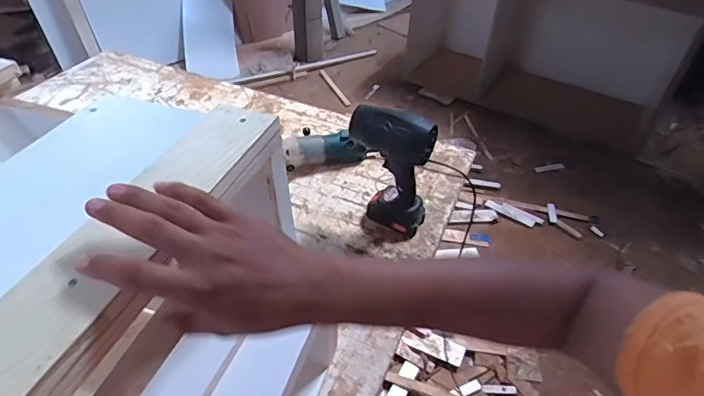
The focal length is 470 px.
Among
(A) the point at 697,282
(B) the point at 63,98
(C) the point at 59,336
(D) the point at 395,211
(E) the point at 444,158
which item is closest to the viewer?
(C) the point at 59,336

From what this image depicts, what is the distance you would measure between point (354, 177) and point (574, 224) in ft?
4.819

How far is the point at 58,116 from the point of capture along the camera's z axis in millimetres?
584

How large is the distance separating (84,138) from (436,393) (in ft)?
4.272

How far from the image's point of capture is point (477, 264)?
1.943 meters

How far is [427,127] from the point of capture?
0.828 meters

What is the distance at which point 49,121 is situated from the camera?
58.5 centimetres

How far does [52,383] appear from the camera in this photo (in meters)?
0.292

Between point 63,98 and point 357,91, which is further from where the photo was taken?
point 357,91

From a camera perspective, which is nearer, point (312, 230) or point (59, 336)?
point (59, 336)

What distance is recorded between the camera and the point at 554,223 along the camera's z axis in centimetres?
214.7

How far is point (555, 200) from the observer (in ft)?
7.729

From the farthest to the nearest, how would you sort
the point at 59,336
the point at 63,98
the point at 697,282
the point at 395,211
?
the point at 697,282 → the point at 63,98 → the point at 395,211 → the point at 59,336

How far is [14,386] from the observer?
280 millimetres

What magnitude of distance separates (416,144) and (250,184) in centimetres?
43.9

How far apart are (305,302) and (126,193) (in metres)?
0.156

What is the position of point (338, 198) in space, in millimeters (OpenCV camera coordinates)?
(-30, 1, 1049)

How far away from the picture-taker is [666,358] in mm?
298

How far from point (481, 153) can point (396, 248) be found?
1.648 m

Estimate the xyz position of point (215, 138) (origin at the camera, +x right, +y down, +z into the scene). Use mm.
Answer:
(-135, -59, 463)

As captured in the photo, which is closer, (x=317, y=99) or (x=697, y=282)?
(x=697, y=282)

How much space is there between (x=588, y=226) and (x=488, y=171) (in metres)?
0.519

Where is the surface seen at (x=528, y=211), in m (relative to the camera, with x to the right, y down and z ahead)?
(0.824, 0.062, 2.173)
